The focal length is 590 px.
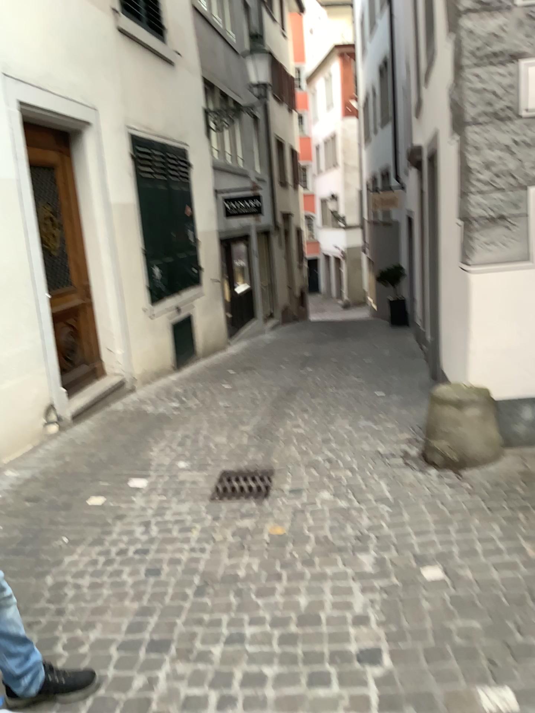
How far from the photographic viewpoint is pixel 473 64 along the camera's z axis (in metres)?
3.38

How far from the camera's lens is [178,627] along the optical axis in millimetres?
2406

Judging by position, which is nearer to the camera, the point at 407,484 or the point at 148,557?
the point at 148,557

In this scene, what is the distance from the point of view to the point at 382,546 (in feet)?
9.39

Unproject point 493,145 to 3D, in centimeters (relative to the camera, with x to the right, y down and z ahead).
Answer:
(131, -123, 346)

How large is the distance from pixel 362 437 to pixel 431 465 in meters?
0.80

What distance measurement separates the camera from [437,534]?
291 centimetres

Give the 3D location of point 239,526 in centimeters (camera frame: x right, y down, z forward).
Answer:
(-16, 95, 326)

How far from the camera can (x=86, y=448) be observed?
185 inches

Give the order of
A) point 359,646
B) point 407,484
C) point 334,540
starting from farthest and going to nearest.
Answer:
point 407,484, point 334,540, point 359,646

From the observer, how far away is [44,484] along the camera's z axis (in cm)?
403

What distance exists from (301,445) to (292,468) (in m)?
0.43

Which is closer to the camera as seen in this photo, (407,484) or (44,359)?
(407,484)

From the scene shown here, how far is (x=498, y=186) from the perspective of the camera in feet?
11.5

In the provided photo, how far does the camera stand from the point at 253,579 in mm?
2709

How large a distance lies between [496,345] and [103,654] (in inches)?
109

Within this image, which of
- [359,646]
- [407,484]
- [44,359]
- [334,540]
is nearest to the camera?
[359,646]

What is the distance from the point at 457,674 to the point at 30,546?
7.44 feet

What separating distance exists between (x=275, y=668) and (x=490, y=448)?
6.95ft

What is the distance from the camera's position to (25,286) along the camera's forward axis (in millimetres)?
4727

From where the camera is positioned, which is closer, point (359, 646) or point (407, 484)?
point (359, 646)

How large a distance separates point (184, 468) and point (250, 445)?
0.60 m

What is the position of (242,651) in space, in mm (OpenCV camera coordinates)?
(-98, 1112, 2215)
